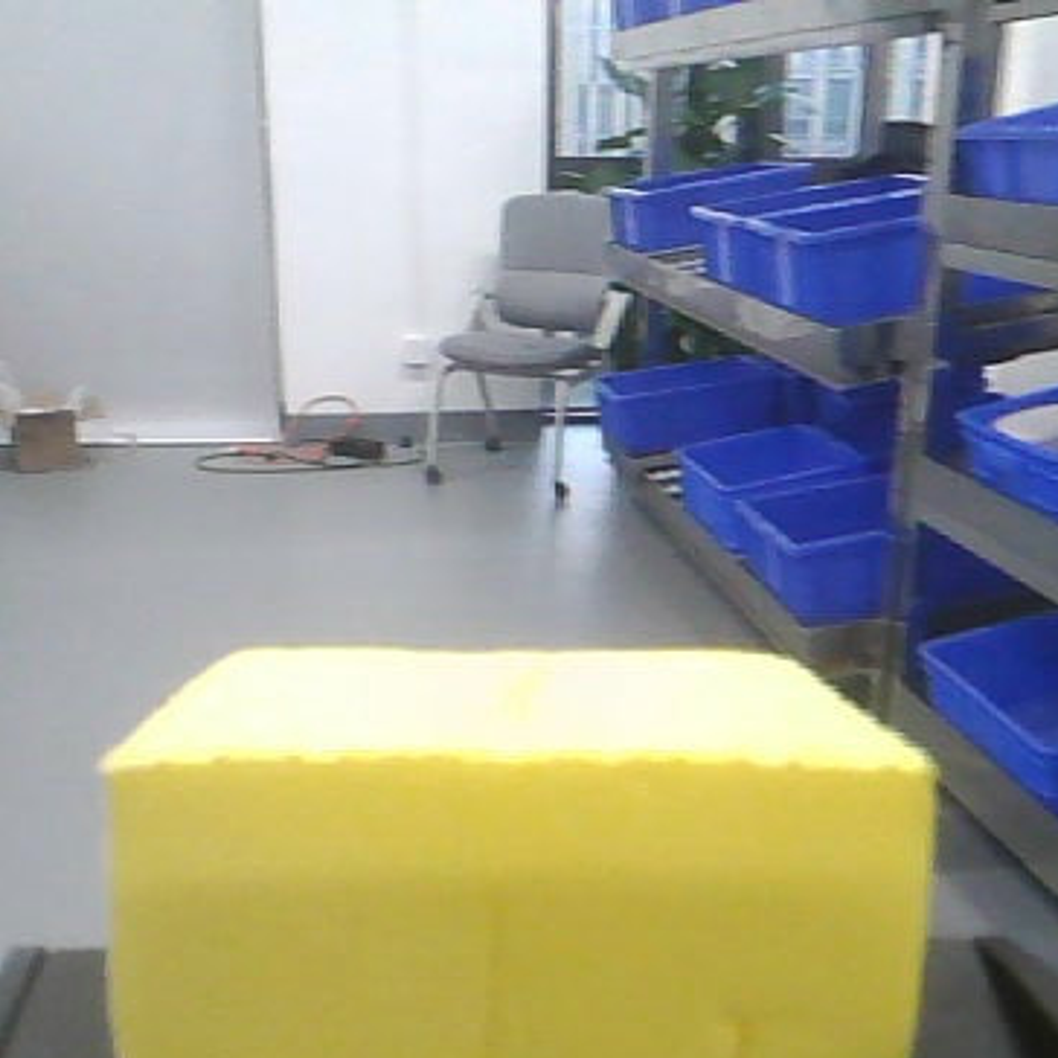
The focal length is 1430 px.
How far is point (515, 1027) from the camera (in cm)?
8.2
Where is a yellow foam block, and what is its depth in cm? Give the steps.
Pixel: (527, 873)
Edges: (114, 1021), (917, 1021)
Size in the image = 917 - 114 = 803 px
True size ≈ 4.8 cm
Depth = focal length * true size / size in the image = 1430 * 4.8 / 803 = 8.5 cm
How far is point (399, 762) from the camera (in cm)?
7.9
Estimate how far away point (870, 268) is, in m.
2.455
